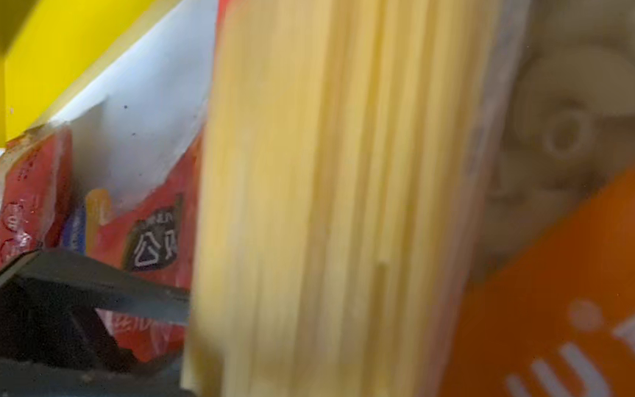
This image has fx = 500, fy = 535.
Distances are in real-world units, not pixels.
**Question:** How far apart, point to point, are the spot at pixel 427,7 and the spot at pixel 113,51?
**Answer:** 29.9 centimeters.

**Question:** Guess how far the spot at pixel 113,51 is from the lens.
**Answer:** 32.5 centimeters.

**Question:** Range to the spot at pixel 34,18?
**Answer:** 45.1 centimeters.

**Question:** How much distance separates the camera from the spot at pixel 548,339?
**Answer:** 10.1 centimeters.

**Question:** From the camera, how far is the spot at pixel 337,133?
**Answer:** 8.1 centimeters.

